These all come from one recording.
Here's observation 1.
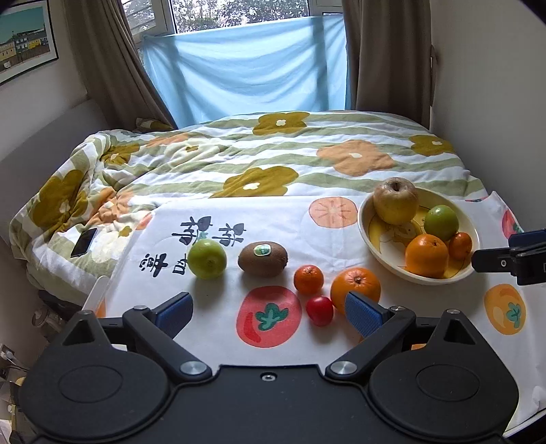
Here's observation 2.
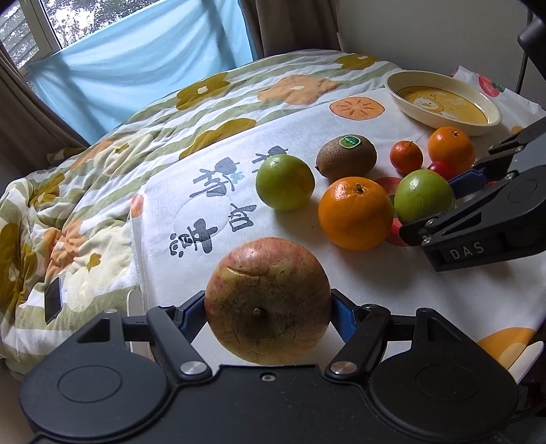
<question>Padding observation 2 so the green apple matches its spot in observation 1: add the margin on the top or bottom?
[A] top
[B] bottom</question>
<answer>A</answer>
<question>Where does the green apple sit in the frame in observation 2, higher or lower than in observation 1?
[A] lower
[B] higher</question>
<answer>B</answer>
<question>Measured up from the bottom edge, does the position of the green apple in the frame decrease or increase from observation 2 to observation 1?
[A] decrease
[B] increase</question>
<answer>A</answer>
